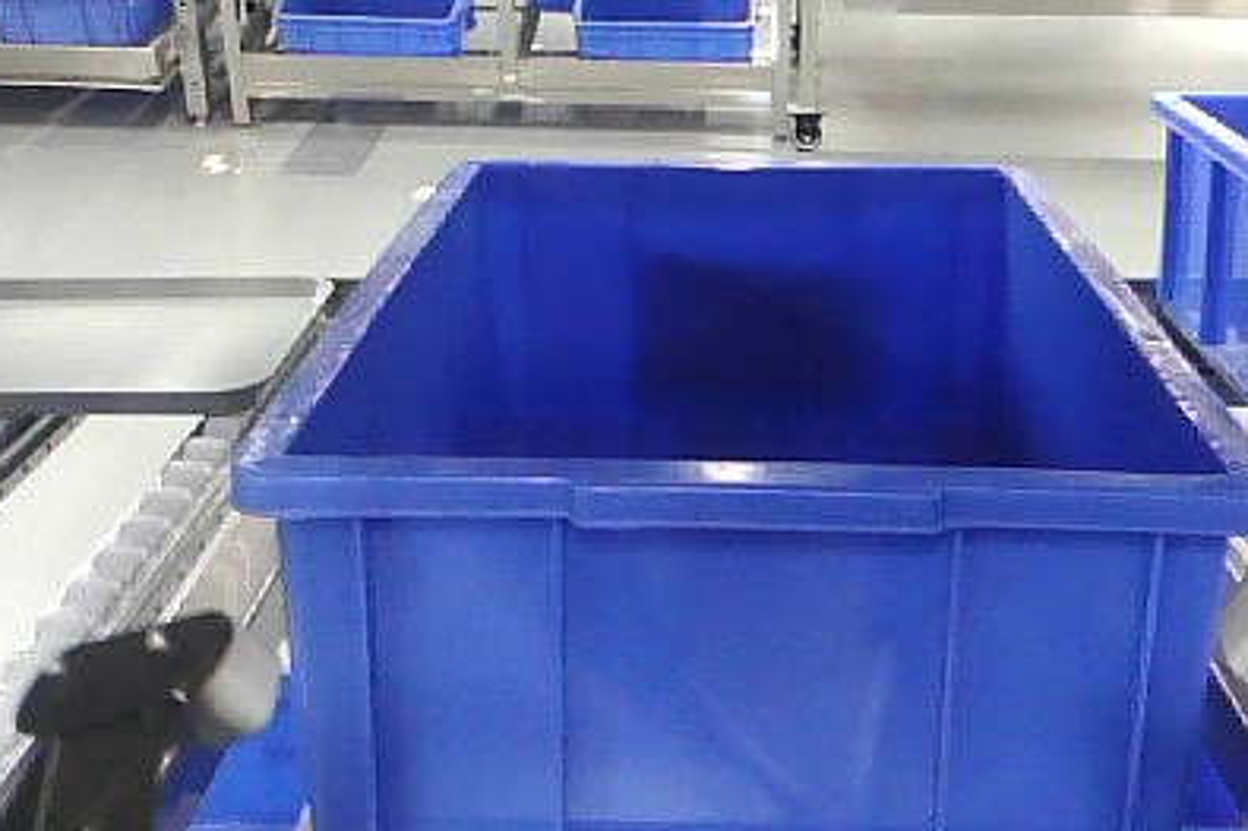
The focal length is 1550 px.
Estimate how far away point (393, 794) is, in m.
0.565
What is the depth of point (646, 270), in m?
0.969
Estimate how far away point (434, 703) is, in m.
0.555
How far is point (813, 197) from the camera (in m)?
0.956
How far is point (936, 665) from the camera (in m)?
0.546
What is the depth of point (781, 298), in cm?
97.3
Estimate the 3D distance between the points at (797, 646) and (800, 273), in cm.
44.3
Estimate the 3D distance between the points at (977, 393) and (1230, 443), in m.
0.423
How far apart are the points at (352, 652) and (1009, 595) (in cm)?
23.1
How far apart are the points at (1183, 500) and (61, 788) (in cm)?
34.3
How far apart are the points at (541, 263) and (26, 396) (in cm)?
35.7
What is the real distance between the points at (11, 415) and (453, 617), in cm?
59.9
